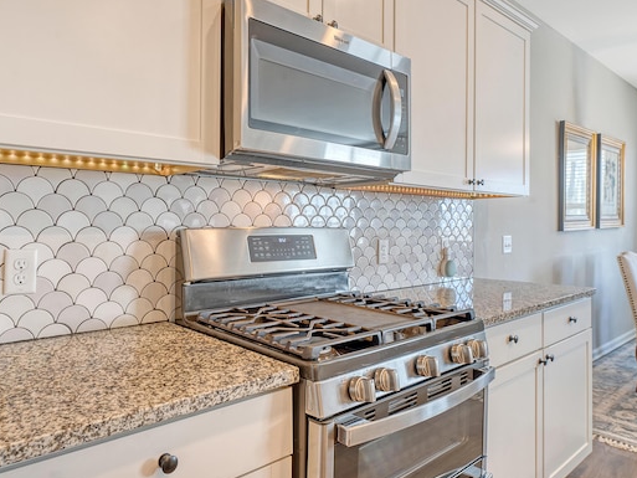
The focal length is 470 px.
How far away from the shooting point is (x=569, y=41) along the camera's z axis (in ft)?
12.4

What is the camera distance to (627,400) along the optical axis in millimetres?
3258

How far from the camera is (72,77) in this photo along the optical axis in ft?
3.20

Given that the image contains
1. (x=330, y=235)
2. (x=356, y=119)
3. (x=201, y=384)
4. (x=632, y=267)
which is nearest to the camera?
(x=201, y=384)

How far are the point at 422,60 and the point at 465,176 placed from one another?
1.71 feet

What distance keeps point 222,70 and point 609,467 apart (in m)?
2.58

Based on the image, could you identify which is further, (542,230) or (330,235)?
(542,230)

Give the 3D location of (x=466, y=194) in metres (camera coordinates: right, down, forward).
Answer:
(0.71, -0.22, 2.34)

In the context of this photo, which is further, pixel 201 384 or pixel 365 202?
pixel 365 202

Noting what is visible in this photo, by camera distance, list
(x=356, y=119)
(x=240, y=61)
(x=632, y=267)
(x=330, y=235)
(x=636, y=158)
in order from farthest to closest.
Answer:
(x=636, y=158)
(x=632, y=267)
(x=330, y=235)
(x=356, y=119)
(x=240, y=61)

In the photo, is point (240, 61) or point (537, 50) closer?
point (240, 61)

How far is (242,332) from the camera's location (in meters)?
1.20

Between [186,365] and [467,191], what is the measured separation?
1520 mm

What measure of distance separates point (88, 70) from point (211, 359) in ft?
2.25

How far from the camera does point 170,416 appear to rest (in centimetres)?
81

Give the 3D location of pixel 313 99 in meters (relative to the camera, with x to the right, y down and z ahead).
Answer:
(-0.02, -0.40, 1.37)

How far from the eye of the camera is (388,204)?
2184 mm

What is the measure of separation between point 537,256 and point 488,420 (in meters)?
2.01

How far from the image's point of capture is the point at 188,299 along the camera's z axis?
1.39 meters

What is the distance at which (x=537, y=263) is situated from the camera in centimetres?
337

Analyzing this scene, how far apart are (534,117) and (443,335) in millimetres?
2544

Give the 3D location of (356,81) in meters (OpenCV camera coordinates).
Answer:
(0.12, -0.49, 1.49)

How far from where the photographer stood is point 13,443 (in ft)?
2.12
